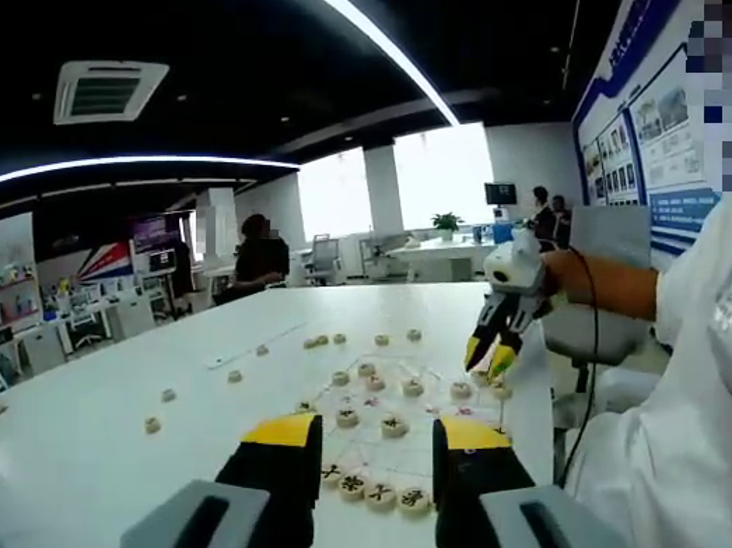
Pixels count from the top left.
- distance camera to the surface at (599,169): 2.605 m
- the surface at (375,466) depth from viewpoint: 0.242 m
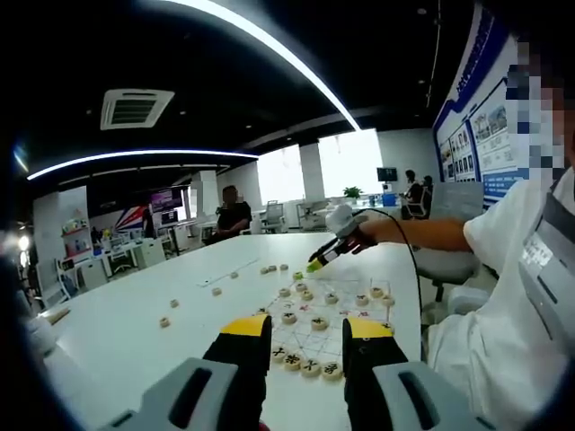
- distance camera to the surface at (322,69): 2.023 m
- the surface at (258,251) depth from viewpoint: 0.871 m
